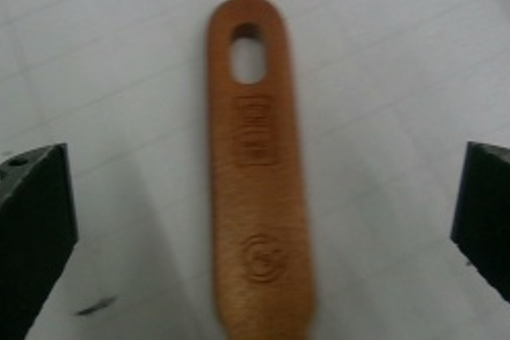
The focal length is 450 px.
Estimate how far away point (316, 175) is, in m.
0.123
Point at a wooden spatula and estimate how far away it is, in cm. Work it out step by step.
Location: (257, 199)
Edges: (211, 197), (303, 193)
Size in pixels = √((303 - 211)² + (197 - 193)²) = 92 px
Actual size ≈ 2.5 cm
Depth = focal length × actual size / size in pixels = 450 × 2.5 / 92 = 12.2 cm
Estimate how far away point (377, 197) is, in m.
0.120
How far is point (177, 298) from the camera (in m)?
0.114
